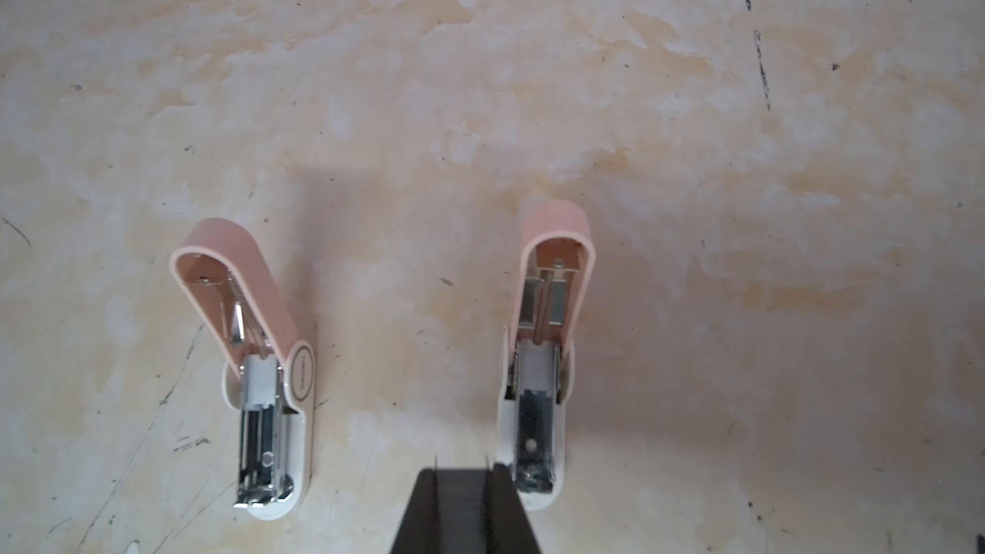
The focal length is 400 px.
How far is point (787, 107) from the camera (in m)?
0.195
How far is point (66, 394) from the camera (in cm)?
18.5
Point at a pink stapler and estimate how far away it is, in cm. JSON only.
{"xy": [219, 267], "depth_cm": 13.0}
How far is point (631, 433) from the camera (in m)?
0.169
